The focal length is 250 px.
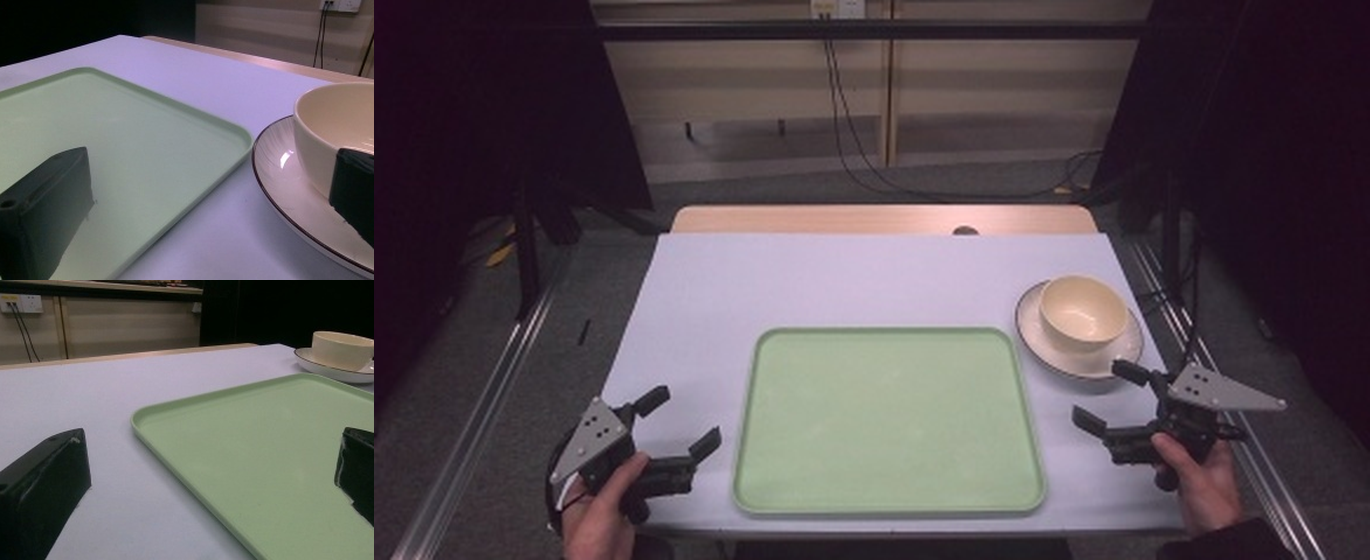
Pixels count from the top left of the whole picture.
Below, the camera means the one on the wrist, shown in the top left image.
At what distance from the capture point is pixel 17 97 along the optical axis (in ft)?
1.307

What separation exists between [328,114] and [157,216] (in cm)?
17.0

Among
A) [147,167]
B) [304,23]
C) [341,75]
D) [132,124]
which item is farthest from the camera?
[304,23]

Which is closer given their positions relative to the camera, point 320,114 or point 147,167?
point 320,114

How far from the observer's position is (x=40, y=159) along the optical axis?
0.270 m

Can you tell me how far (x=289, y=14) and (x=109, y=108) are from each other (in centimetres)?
142.3

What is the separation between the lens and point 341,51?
52.14 inches

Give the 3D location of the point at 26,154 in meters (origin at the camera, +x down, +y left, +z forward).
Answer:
(0.016, 0.177, 0.277)

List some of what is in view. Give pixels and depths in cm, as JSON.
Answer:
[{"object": "bowl", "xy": [372, 131], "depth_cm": 22.3}]

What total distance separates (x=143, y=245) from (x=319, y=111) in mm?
179

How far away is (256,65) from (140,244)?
391 millimetres

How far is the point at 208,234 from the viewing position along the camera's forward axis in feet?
0.619

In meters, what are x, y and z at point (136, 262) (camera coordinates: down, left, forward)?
(0.084, 0.035, 0.172)

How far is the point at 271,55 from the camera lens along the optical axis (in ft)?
5.212

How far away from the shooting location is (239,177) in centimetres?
23.5

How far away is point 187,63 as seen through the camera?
1.614ft

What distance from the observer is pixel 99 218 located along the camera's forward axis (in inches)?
7.97
